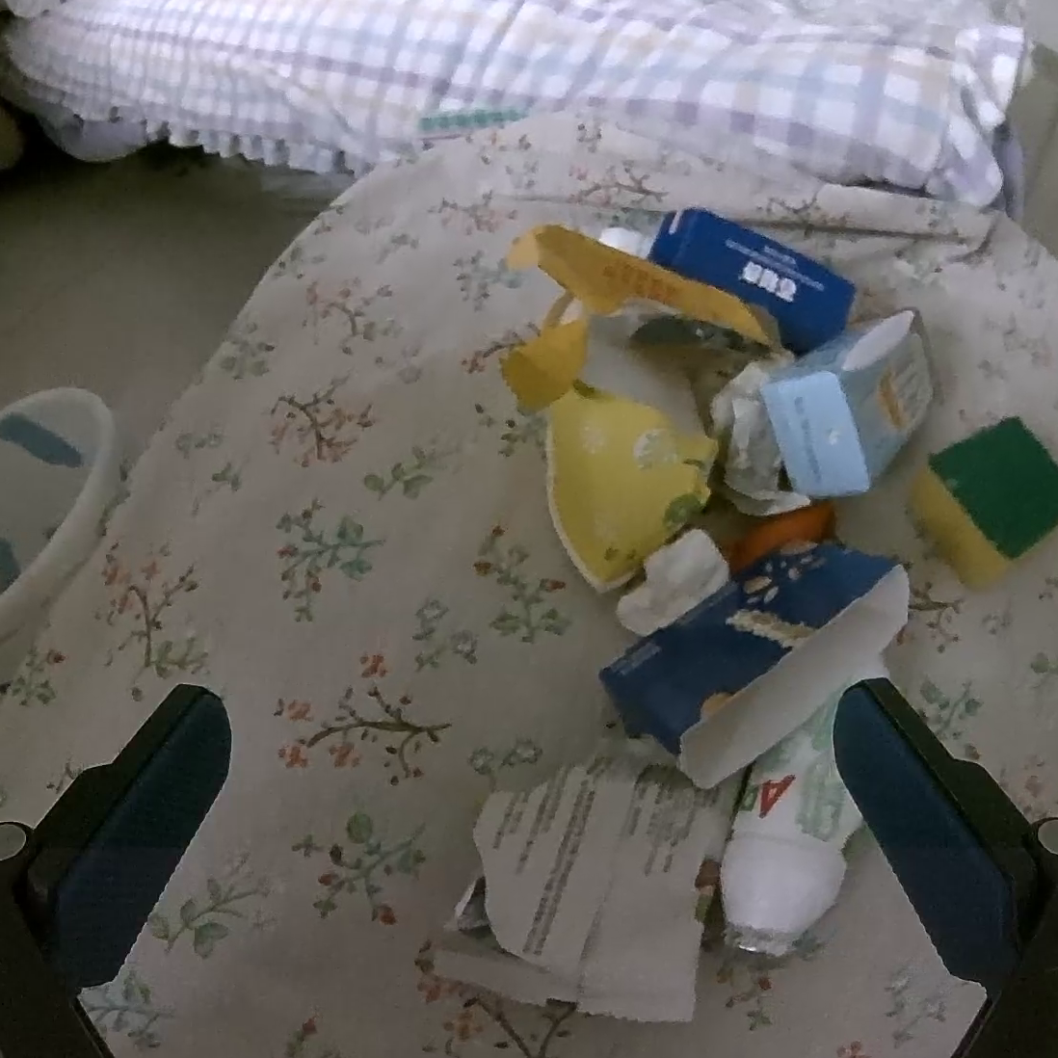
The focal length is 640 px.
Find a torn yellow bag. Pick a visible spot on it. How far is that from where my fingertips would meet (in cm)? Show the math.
Where the fingertips would meet: pixel (534, 635), depth ≈ 12.9 cm
Torn yellow bag: pixel (624, 479), depth ≈ 22.3 cm
Ahead = object depth − fingertip depth = 22.3 − 12.9 = 9.4 cm
Right of the fingertips ≈ 3.3 cm
Down from the fingertips ≈ -3.0 cm
Distance = √(ahead² + right² + down²) = √(9.4² + 3.3² + (-3.0)²) = 10.4 cm
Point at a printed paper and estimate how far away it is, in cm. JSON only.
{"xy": [595, 864], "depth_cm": 16.9}
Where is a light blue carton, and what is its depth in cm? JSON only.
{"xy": [846, 411], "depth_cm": 21.5}
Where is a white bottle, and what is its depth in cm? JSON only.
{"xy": [788, 845], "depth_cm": 15.8}
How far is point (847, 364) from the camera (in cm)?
22.1
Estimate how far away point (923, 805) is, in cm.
6.7
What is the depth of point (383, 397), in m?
0.277
